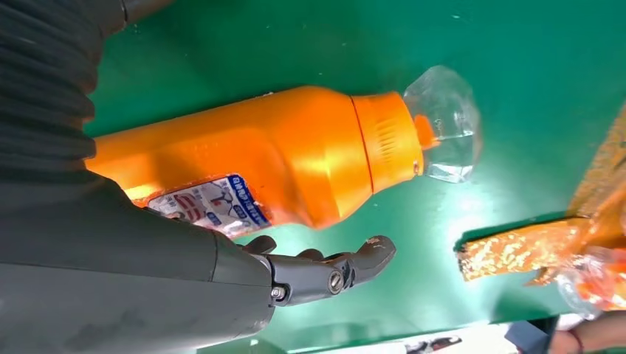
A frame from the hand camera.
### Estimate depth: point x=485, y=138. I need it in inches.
9.3 in.

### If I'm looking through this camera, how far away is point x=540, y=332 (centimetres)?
It's roughly 69.9 cm from the lens.

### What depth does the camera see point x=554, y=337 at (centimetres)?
Looks like 69.4 cm.

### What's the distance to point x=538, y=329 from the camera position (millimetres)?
I'd say 700 mm.

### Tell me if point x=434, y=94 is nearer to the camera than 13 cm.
no

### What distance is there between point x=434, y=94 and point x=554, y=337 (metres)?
Somewhere around 0.795 m.

